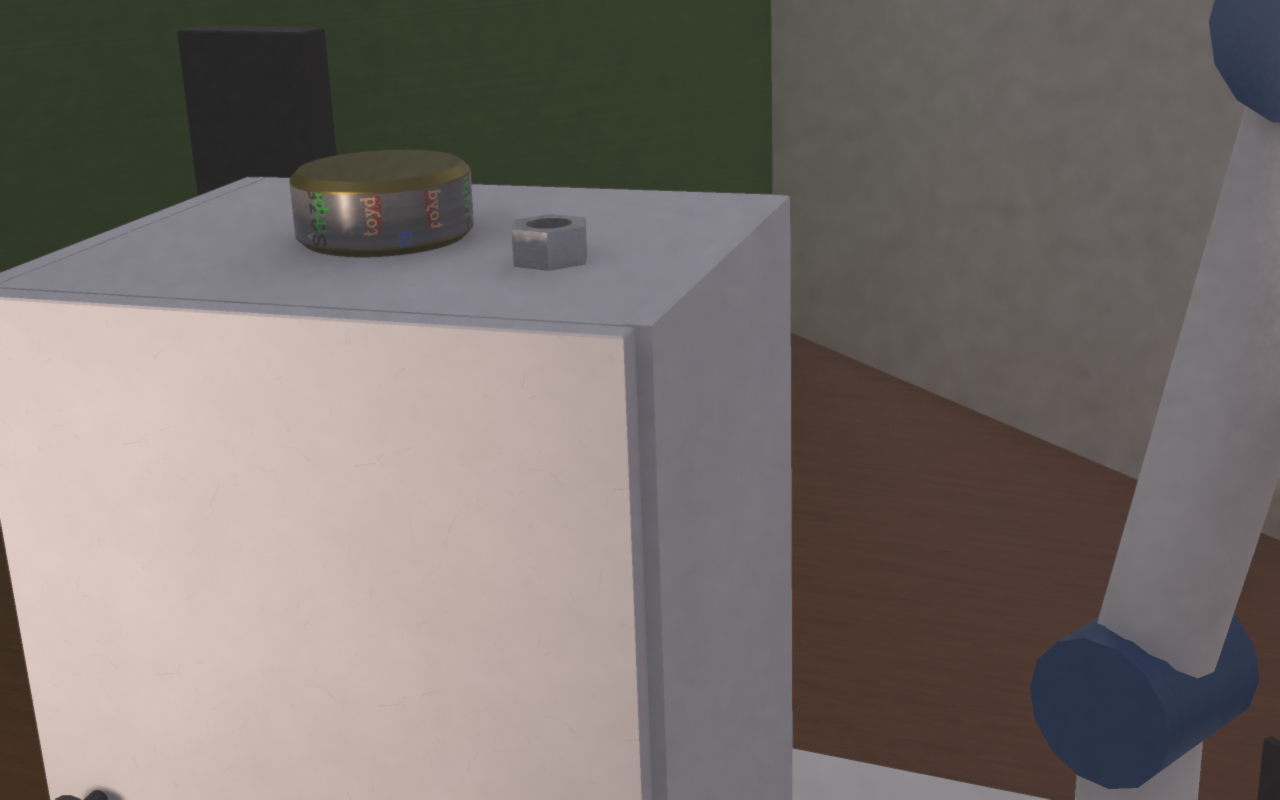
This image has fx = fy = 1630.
distance camera the spot at (x=911, y=322)
Don't use digits.
=> four thousand five hundred fifty-eight millimetres
I'd like to know how much farther the spot at (x=925, y=387) is than the can at (x=382, y=203) from where the camera is. Don't use digits.
=> three thousand eight hundred twenty-one millimetres
I need to know which of the spot at (x=1225, y=434) and the nut at (x=549, y=242) is farther from the camera.
=> the spot at (x=1225, y=434)
What's nearer the camera in this picture, the spot at (x=1207, y=787) or the spot at (x=1279, y=229)?
=> the spot at (x=1279, y=229)
How far do you reckon the nut at (x=549, y=242) is from the can at (x=382, y=203)? Don't use digits.
=> eighty-four millimetres
depth of the spot at (x=312, y=519)
Don't use digits.
=> six hundred ninety-one millimetres
